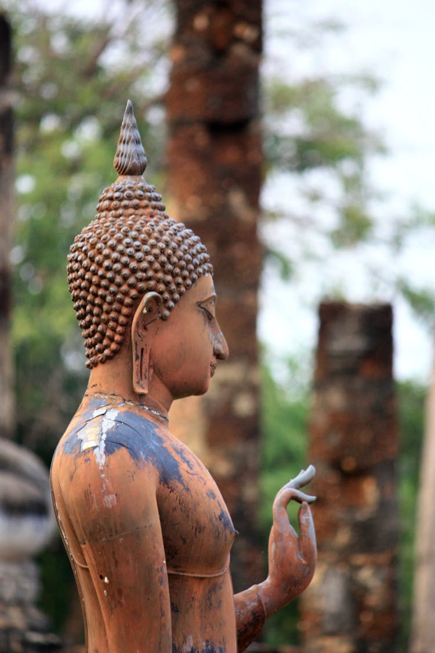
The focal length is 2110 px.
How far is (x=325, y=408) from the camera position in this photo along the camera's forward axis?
15539mm

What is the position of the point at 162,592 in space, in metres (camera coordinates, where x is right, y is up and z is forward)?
(-0.13, -0.65, 5.16)

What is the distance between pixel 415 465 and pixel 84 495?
2475cm

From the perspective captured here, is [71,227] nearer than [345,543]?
No

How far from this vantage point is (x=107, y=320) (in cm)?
560

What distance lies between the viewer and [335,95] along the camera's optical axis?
27.5 metres

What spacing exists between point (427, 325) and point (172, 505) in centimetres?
2081

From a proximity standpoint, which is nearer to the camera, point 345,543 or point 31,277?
point 345,543

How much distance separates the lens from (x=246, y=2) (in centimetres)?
1414

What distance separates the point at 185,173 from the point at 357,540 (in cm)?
314

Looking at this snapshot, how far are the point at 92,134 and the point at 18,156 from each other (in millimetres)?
1027

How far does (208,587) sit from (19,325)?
1845 centimetres

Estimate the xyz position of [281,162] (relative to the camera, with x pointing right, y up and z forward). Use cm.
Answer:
(80, 205, 2630)

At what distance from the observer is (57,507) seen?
17.7 feet

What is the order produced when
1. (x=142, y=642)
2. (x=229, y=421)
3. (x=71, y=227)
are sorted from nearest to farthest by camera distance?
(x=142, y=642) < (x=229, y=421) < (x=71, y=227)

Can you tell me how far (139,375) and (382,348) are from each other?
391 inches

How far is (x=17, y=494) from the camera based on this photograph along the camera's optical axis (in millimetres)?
11961

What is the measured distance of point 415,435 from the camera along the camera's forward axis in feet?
94.8

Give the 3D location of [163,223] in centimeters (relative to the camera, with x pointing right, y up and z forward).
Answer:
(-15, 28, 577)

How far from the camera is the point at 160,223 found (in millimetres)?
5762

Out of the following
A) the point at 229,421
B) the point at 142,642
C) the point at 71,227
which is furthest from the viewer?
the point at 71,227

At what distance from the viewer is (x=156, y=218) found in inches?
228
